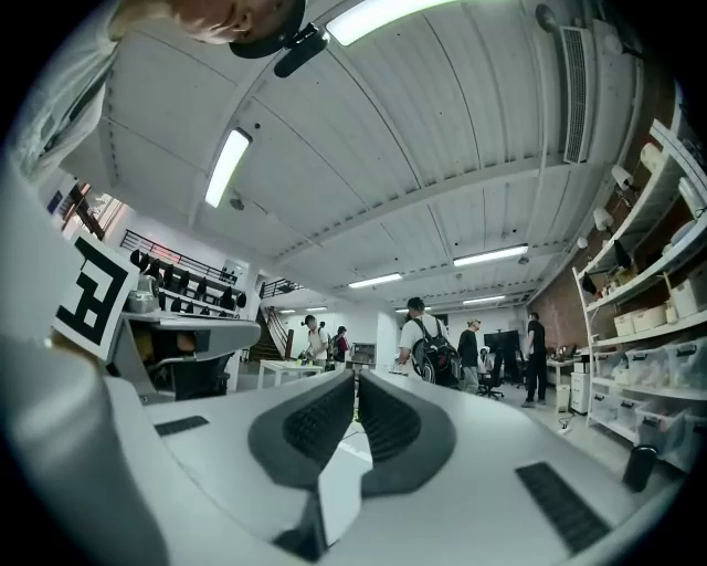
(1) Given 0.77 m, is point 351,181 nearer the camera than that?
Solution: nope
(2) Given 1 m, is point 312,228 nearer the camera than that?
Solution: nope
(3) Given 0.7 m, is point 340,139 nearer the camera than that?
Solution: nope
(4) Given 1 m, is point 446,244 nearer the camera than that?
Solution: nope
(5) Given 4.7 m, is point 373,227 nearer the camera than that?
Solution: yep
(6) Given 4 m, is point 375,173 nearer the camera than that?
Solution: yep
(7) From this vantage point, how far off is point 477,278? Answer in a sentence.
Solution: Its depth is about 3.77 m.
